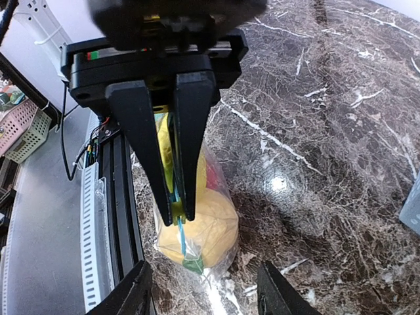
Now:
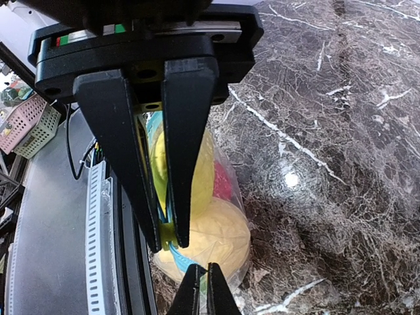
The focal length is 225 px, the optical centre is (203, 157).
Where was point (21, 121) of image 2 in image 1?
[13, 126]
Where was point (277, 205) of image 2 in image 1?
[261, 195]
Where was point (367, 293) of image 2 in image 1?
[348, 271]
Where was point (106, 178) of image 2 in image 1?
[100, 178]
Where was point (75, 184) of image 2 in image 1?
[69, 185]
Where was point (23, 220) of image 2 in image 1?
[16, 223]
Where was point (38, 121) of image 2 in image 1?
[29, 126]
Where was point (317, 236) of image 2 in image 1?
[298, 221]
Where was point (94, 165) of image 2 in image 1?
[87, 166]
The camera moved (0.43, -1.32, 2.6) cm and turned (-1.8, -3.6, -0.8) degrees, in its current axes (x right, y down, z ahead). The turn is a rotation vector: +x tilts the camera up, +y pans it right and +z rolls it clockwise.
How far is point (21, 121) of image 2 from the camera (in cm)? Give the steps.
In image 1: (13, 126)
Lens distortion: too large to triangulate
Depth ≈ 53.1 cm
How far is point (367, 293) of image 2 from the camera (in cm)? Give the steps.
In image 1: (348, 271)
Lens distortion: too large to triangulate
Depth ≈ 13.6 cm
